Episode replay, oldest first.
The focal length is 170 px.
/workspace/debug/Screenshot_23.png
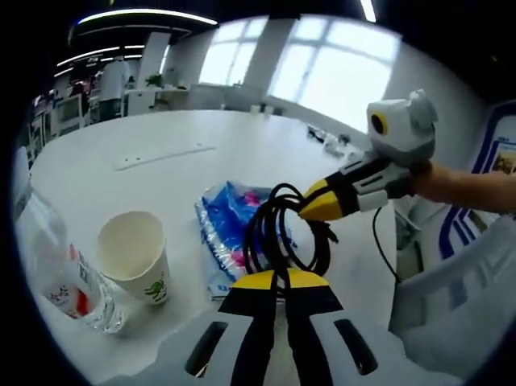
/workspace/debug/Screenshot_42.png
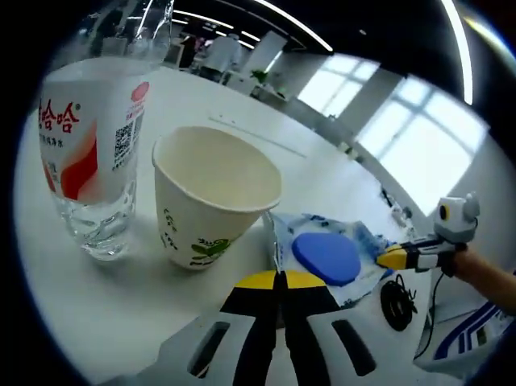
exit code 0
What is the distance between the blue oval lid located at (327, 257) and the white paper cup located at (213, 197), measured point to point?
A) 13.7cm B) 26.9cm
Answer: A
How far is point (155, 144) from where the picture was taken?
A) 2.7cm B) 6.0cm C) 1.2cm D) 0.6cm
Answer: B
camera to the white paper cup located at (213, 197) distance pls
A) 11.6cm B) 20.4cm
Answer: A
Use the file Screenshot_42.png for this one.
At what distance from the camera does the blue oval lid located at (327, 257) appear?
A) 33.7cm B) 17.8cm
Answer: B
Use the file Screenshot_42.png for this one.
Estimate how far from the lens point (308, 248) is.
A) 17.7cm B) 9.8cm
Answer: A
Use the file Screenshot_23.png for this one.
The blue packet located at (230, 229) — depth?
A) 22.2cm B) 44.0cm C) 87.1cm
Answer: A
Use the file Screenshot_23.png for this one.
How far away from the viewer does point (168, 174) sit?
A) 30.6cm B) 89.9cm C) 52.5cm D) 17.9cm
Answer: A
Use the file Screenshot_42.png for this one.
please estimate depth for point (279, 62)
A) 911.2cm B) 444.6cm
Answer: B
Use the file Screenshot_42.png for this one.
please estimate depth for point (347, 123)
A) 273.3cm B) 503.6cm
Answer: A
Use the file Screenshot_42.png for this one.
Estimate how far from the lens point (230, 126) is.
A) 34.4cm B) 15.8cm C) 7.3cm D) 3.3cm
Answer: A
